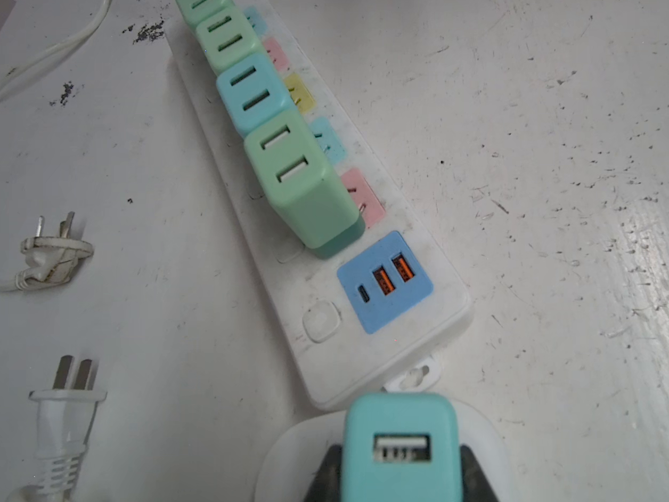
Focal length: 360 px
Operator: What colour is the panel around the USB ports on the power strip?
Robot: The panel is blue.
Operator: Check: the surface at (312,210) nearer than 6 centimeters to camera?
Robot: no
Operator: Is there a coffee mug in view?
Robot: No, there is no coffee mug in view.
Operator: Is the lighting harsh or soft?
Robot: The lighting is fairly soft and even.
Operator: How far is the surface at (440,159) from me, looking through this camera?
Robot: about 20.4 centimeters
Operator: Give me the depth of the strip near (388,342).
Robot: about 14.5 centimeters
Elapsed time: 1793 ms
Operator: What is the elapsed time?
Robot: 1793 ms
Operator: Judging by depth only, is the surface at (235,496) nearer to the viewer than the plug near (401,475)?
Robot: no
